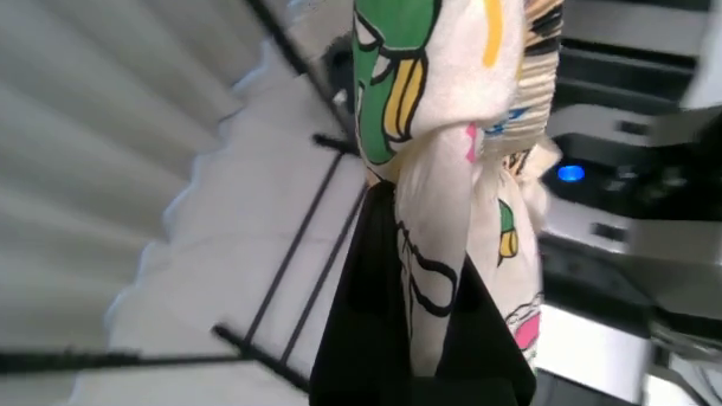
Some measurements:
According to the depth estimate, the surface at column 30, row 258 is 110 centimeters from the camera.
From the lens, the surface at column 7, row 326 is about 111 centimeters away.
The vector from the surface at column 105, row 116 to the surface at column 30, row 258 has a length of 46 centimeters.
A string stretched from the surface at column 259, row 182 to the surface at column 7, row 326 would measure 83 centimeters.
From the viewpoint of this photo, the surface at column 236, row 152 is 149 centimeters away.
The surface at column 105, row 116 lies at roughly 116 centimeters from the camera.
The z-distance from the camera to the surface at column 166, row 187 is 143 centimeters.
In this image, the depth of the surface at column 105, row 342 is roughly 134 centimeters.
